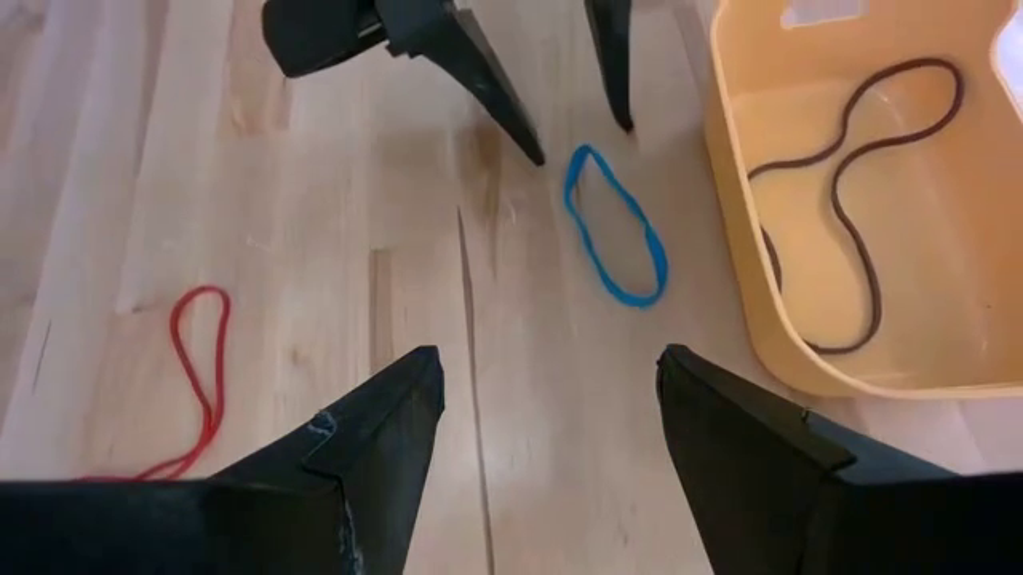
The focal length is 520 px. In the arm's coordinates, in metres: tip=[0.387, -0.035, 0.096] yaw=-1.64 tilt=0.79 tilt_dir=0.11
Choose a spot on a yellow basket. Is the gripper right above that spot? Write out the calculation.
Yellow basket: at (932, 194)
Spot straight below the gripper: (582, 435)
Error right in the picture: about 0.143 m
Error up in the picture: about 0.088 m
Picture right, in the arm's axes = (cos(yaw), sin(yaw)) = (cos(-1.64), sin(-1.64)) = (-0.069, -0.998)
Picture up, in the arm's axes = (-sin(yaw), cos(yaw)) = (0.998, -0.069)
Move = error right * picture right + error up * picture up = 0.143 * (-0.069, -0.998) + 0.088 * (0.998, -0.069) = (0.078, -0.149) m
Goal = tip + move = (0.387, -0.035) + (0.078, -0.149) = (0.465, -0.184) m
Length of the move = sqrt(0.078^2 + (-0.149)^2) = 0.168 m
Lined up (within 0.02 m)? 0.168 >= 0.02, so no
